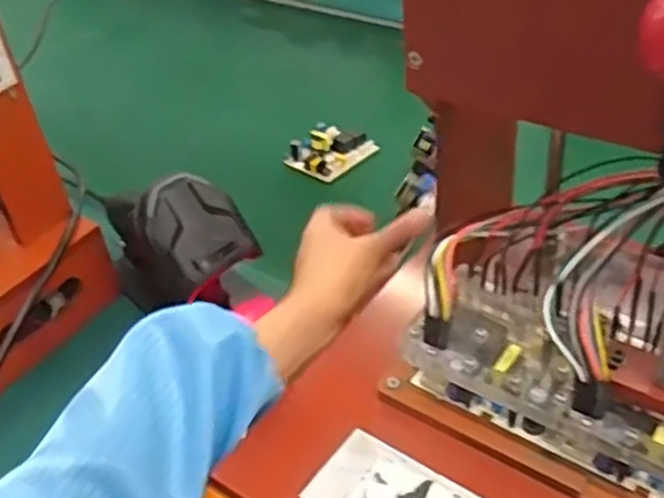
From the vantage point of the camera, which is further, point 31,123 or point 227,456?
point 31,123

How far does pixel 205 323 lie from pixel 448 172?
15.7 centimetres

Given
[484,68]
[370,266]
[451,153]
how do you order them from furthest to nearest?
[370,266], [451,153], [484,68]

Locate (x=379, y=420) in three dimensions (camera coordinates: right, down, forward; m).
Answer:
(0.025, 0.093, 0.419)

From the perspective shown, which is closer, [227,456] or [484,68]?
[484,68]

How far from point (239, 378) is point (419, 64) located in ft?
0.626

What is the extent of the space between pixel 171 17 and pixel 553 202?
94.7 cm

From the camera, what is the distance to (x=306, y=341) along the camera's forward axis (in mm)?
466

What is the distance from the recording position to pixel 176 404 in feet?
1.355

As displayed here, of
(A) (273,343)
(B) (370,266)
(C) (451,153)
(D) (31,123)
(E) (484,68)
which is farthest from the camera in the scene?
(D) (31,123)

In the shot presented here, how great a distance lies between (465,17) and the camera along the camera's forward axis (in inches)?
13.96

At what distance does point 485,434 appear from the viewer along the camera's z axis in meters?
0.400

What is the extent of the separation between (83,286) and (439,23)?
38.8 centimetres

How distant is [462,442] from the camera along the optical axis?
1.315 ft

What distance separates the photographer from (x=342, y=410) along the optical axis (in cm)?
42.6

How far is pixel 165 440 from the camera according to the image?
405 millimetres

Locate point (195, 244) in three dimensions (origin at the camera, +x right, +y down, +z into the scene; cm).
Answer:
(-9.7, -0.3, 54.5)

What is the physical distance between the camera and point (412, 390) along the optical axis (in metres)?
0.422

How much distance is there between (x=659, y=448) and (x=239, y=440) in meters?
0.210

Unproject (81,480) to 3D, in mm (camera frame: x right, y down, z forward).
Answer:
(-123, 114, 378)

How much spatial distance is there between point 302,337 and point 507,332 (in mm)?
122

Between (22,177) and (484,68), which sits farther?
(22,177)

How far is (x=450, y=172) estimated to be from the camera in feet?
1.370
